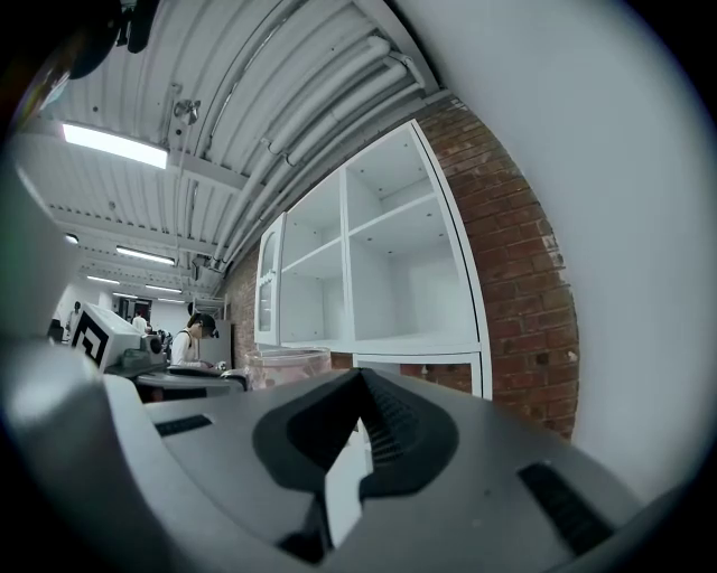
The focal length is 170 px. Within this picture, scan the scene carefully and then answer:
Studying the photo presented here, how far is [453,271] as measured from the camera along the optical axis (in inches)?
19.92

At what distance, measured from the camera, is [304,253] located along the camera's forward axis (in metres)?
0.86

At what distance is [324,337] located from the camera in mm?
845

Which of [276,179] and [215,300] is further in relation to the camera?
[215,300]

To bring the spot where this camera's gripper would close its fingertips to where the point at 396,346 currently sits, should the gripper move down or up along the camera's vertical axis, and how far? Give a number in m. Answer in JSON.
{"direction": "down", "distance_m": 0.076}

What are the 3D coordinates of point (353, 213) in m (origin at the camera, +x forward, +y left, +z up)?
(0.523, 0.023, 0.235)

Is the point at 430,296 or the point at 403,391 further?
the point at 430,296

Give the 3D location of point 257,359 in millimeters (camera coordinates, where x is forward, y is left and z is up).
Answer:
(127, 89, -65)

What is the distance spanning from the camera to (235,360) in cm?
227.3

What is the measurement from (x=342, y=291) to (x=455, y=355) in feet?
1.99

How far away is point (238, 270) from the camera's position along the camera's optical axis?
275.0cm

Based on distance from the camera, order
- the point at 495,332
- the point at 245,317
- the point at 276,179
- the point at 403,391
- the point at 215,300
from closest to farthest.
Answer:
the point at 403,391 → the point at 495,332 → the point at 276,179 → the point at 245,317 → the point at 215,300

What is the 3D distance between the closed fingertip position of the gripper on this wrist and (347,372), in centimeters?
0.6

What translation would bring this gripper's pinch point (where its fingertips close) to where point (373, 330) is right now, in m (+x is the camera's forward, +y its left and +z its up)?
(0.370, -0.045, -0.077)

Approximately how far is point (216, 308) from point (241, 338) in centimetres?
187.5

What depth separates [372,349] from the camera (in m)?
0.37

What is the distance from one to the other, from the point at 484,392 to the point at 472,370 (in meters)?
0.04

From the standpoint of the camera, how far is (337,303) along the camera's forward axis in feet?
2.68

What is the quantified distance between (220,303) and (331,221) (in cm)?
367.7

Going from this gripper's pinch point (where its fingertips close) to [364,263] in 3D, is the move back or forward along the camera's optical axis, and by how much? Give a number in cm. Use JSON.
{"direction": "forward", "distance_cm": 40.6}

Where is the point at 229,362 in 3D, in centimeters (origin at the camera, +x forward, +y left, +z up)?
(221.7, 214.1, -125.2)

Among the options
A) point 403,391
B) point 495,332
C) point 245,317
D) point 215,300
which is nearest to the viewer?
point 403,391

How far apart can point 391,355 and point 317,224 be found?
80.7cm

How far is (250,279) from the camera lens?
6.924 feet

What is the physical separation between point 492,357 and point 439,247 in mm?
406

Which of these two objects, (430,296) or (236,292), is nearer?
(430,296)

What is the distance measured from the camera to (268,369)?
0.12 metres
